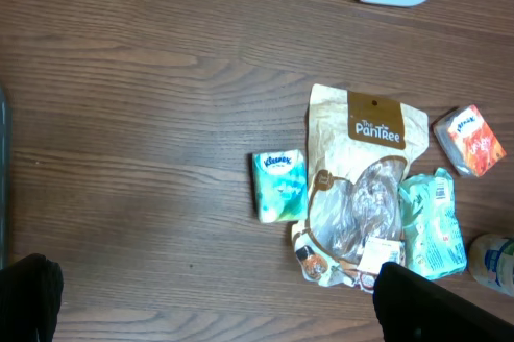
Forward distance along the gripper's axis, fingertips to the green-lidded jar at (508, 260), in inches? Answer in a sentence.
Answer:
The gripper's remaining advance to be level with the green-lidded jar at (508, 260) is 8.5 in.
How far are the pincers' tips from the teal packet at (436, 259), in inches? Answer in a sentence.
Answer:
From the end effector fingertips to the teal packet at (436, 259) it is 15.6 in.
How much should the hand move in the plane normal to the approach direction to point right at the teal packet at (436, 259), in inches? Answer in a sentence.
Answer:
Aligning the claw with the teal packet at (436, 259) in the tool frame takes 10.1 in to the right and 8.1 in down.
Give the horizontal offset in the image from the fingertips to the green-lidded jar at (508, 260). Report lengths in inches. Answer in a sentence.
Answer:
To line the gripper up with the green-lidded jar at (508, 260), it needs to move 13.0 in to the right.
